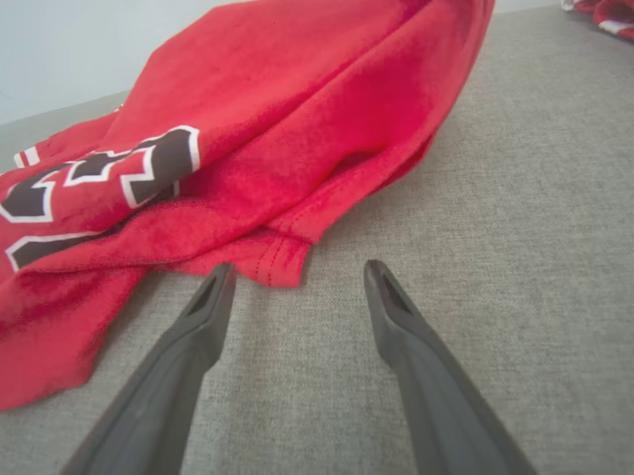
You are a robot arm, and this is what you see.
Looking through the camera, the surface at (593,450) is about 8 cm away.
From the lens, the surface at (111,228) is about 14 cm away.
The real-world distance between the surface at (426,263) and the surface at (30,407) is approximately 18 cm.
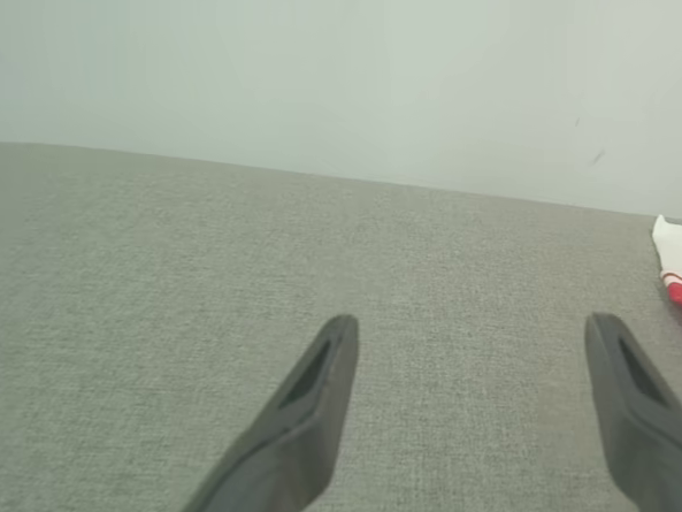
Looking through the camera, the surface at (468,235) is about 35 cm away.
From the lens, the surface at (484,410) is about 22 cm away.
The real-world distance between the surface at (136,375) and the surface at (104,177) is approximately 21 cm.
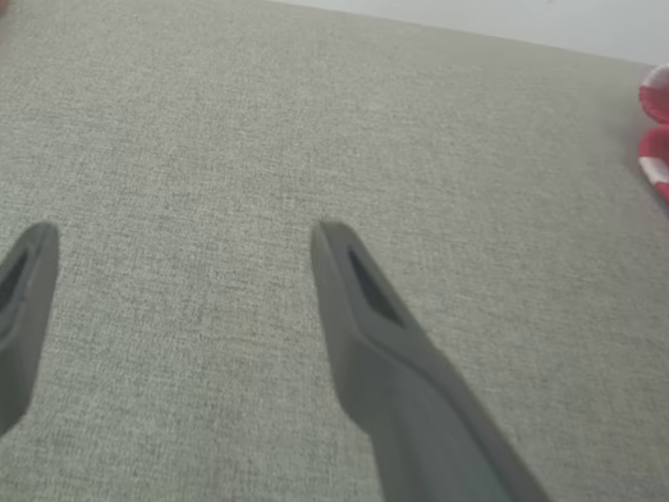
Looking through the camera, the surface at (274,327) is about 21 cm away.
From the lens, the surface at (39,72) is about 28 cm away.
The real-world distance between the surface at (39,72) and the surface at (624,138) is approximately 30 cm.
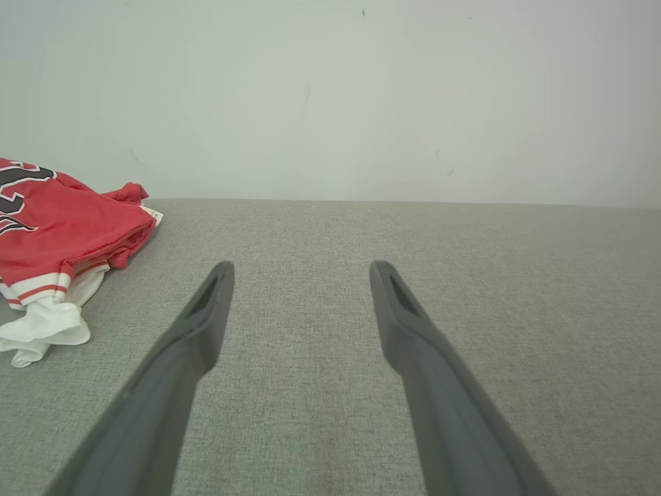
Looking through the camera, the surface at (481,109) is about 60 cm away.
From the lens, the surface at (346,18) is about 52 cm away.
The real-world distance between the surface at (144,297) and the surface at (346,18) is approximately 51 cm.
